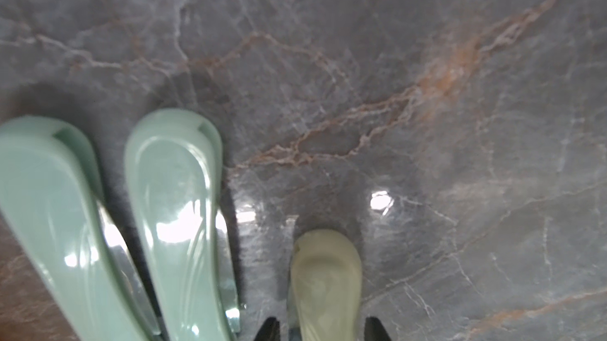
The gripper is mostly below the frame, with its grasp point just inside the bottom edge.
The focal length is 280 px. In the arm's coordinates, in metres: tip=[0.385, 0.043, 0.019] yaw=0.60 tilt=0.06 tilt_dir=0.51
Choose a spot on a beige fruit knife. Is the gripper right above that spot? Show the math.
Beige fruit knife: pixel (317, 312)
Going straight down, the gripper lands at: (320, 334)
Offset right in the picture ≈ -0.002 m
Offset up in the picture ≈ 0.012 m
Picture right, in the arm's axes = (cos(yaw), sin(yaw)) = (cos(0.60), sin(0.60)) = (0.825, 0.565)
Picture up, in the arm's axes = (-sin(yaw), cos(yaw)) = (-0.565, 0.825)
Move = offset right · picture right + offset up · picture up = -0.002 · (0.825, 0.565) + 0.012 · (-0.565, 0.825) = (-0.008, 0.009) m
New position = tip + move = (0.385, 0.043) + (-0.008, 0.009) = (0.377, 0.052) m
Distance to move = √((-0.008)² + 0.009²) = 0.012 m
Lined up (within 0.02 m)? 0.012 < 0.02, so yes
